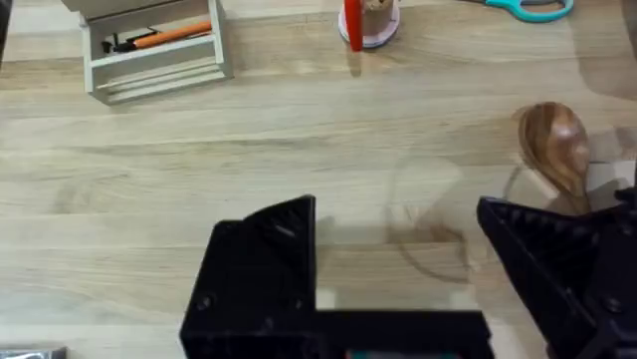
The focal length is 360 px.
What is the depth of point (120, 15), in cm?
49.9
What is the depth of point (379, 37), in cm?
48.0
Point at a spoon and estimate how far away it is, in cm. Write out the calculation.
Pixel: (551, 133)
Endpoints: (535, 167), (588, 149)
Apparent size = sqrt((588 - 535)^2 + (167 - 149)^2) = 56 px
True size ≈ 6.2 cm
Distance = focal length * true size / apparent size = 360 * 6.2 / 56 = 39.9 cm
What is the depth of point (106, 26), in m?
0.51
